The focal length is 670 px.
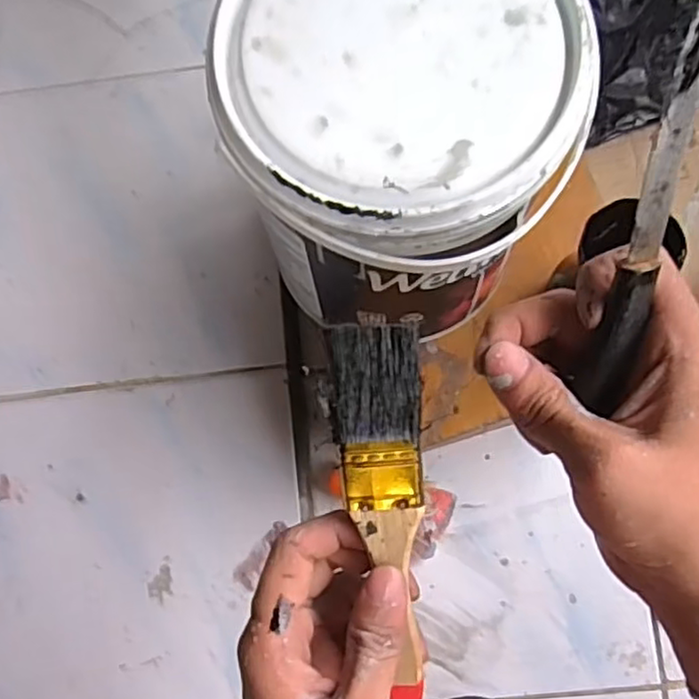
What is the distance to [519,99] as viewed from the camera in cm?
32.2

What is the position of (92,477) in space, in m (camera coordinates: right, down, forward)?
(-0.224, 0.114, 0.579)

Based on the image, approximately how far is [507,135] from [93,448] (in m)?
0.439

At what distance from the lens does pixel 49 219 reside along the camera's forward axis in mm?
659

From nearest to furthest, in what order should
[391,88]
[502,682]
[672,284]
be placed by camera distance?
[672,284], [391,88], [502,682]

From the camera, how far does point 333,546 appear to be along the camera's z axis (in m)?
0.263

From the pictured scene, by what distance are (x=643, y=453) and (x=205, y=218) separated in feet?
1.668

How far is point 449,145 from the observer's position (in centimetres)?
31.6

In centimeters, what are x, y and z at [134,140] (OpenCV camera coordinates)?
(-20.3, -19.1, 67.4)

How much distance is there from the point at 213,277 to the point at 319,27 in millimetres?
328

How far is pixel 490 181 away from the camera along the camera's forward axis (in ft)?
1.023

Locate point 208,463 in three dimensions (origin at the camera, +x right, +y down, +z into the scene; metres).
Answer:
(-0.122, 0.101, 0.577)

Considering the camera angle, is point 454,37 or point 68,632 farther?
point 68,632

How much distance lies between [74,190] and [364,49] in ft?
1.401

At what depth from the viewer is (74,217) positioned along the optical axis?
660 millimetres

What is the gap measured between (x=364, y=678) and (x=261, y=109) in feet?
0.821

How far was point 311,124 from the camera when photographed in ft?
1.056

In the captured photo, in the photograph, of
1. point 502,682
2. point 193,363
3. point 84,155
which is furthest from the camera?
point 84,155

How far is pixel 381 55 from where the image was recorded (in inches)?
13.09

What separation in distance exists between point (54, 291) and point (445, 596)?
0.452m

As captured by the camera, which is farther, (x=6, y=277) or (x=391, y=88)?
(x=6, y=277)

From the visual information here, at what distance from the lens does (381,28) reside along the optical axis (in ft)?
1.102
